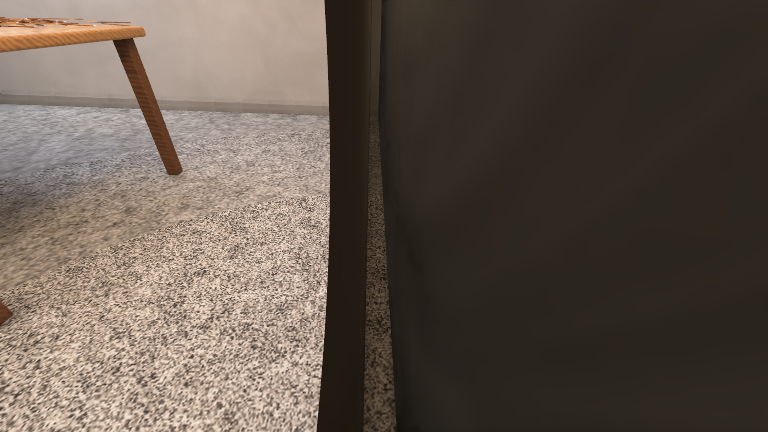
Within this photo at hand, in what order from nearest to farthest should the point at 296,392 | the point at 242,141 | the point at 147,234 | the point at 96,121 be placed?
the point at 296,392 → the point at 147,234 → the point at 242,141 → the point at 96,121

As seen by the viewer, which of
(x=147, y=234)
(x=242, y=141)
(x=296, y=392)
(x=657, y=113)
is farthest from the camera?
(x=242, y=141)

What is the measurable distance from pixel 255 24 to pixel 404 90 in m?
2.350

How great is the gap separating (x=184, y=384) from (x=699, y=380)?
3.307 ft

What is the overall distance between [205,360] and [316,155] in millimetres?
1441

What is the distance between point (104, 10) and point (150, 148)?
130.2 centimetres

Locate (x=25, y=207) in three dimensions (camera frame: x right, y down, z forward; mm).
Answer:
(-1676, -40, 1377)

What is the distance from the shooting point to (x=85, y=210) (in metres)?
1.379

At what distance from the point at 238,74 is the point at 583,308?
10.041 feet

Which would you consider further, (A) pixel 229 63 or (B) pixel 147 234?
(A) pixel 229 63

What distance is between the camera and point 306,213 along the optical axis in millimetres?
1440

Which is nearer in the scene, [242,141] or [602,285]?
[602,285]

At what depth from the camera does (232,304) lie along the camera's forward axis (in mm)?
985

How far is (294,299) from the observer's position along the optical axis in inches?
39.91

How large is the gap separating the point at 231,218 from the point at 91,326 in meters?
0.608

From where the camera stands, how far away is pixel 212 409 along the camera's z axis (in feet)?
2.391

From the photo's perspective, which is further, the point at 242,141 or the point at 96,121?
the point at 96,121

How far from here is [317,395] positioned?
766mm

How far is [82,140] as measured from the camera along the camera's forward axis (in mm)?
2042

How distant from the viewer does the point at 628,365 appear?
0.285 ft

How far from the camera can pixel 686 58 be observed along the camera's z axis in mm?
72

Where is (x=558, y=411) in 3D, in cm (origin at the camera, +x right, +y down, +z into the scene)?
(7.0, 7.8, 11.8)

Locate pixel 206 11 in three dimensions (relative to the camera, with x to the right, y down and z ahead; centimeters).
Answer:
(-138.3, -159.3, 229.6)
